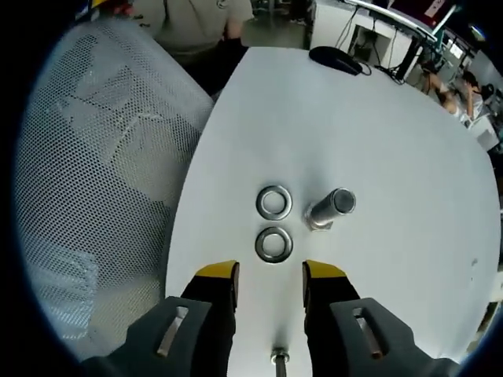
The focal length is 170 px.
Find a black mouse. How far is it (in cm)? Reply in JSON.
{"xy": [328, 56], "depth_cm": 22.6}
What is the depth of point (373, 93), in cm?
22.0
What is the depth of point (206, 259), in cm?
15.1
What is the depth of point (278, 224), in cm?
16.0
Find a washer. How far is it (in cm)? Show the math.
Position in the image: (271, 231)
Opposite edges: (255, 245), (292, 245)
Size in the image = 292 − 255 = 37 px
True size ≈ 3.5 cm
Distance from the camera = focal length × true size ÷ size in the image = 170 × 3.5 ÷ 37 = 16.1 cm
